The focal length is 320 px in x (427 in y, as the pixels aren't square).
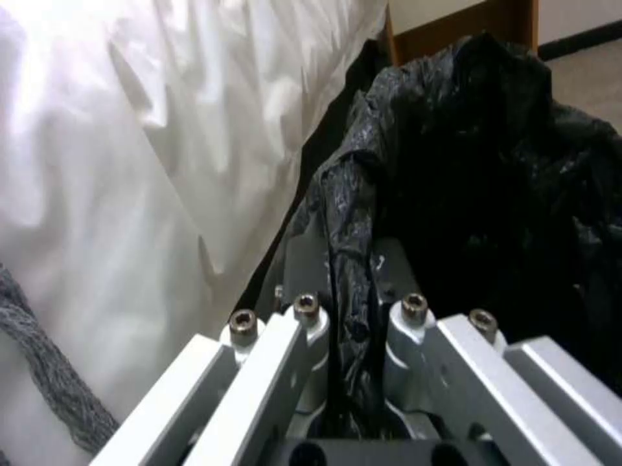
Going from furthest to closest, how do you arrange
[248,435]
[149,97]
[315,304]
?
[149,97], [315,304], [248,435]

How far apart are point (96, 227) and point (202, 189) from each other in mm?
82

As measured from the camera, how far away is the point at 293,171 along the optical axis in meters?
0.39

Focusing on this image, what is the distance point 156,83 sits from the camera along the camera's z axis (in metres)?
0.23

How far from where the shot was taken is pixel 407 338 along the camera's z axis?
94 millimetres

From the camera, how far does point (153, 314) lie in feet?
0.64

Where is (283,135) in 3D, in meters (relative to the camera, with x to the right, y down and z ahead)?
(-0.030, -0.081, 0.355)

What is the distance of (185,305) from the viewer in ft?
0.71

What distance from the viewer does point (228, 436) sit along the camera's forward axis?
0.06m

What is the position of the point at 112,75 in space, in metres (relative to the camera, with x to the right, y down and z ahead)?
(-0.126, -0.075, 0.199)

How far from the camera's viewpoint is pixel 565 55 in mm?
1133

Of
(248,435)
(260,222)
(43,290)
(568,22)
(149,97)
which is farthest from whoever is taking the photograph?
(568,22)

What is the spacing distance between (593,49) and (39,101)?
1512mm

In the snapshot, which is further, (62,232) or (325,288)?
(62,232)

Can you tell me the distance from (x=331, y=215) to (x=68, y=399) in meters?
0.14

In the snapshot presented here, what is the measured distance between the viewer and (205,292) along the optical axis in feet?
0.79

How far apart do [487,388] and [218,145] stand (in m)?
0.24

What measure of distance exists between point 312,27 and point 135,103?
0.34m

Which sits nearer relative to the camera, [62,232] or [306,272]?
[306,272]

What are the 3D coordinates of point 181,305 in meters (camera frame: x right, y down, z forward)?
(-0.087, 0.038, 0.213)

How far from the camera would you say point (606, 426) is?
0.211ft

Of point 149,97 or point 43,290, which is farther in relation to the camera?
point 149,97

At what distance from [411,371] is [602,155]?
151 mm
